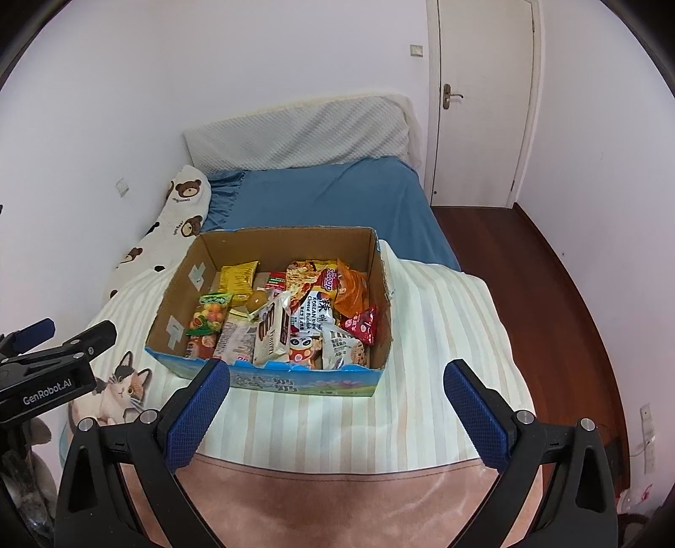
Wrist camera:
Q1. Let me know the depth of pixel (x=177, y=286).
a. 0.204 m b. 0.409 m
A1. b

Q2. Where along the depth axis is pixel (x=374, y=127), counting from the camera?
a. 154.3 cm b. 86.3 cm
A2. a

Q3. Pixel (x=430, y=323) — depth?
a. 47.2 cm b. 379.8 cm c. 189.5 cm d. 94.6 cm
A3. a

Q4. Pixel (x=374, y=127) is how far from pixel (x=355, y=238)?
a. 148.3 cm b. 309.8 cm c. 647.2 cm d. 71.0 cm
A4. a

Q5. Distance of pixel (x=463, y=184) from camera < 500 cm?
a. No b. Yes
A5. b

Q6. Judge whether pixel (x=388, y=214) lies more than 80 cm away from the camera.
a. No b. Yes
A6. b

